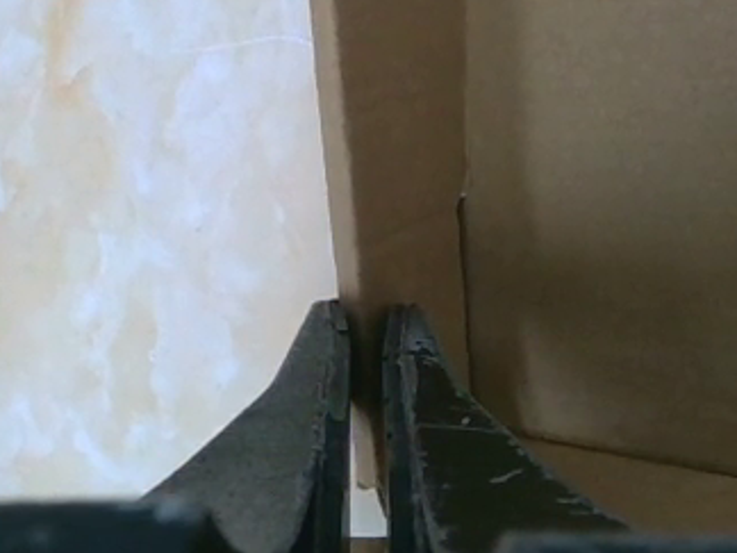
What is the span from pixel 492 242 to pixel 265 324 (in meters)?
0.061

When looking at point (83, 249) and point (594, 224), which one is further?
point (83, 249)

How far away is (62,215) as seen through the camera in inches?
9.45

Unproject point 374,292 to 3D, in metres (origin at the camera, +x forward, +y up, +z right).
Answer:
(0.145, -0.002, 0.001)

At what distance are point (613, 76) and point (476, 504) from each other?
9.1cm

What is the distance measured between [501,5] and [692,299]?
0.055 m

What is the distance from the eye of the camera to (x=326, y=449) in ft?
0.307

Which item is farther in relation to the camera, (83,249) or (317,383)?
(83,249)

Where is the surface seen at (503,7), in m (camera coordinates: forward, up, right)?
(0.155, 0.043, 0.022)

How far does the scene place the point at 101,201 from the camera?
0.760 ft

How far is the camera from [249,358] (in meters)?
0.206

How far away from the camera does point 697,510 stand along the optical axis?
0.151 m

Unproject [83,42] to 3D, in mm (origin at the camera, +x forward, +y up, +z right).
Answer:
(235, 57, -69)

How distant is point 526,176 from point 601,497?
0.052m

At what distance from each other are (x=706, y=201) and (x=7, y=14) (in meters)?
0.187

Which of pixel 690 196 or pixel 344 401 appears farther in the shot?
pixel 690 196

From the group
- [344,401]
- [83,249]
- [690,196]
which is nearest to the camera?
[344,401]

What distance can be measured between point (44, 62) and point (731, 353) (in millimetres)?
178

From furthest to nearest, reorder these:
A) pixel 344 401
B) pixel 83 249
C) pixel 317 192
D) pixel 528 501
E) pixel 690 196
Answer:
pixel 83 249, pixel 317 192, pixel 690 196, pixel 344 401, pixel 528 501

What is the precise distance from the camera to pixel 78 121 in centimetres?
23.6

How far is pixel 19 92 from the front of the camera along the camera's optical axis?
24.9 cm

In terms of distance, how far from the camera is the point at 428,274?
155mm

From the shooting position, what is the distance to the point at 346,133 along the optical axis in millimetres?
138
